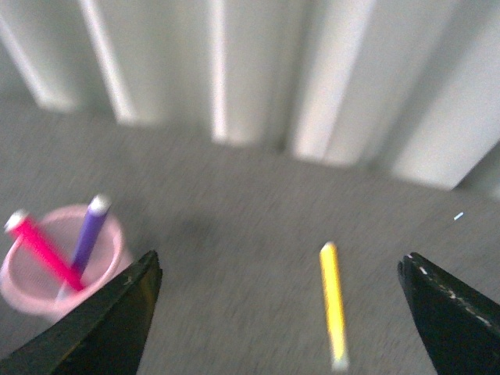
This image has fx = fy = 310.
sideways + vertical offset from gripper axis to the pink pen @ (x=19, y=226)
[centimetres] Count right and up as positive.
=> (-17.0, -5.9)
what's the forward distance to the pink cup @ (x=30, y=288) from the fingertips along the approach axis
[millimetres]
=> 104
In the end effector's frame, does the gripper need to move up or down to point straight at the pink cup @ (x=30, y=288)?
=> down
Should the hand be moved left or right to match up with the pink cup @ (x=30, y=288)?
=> left
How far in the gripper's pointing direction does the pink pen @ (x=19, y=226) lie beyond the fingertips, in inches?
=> 3.9
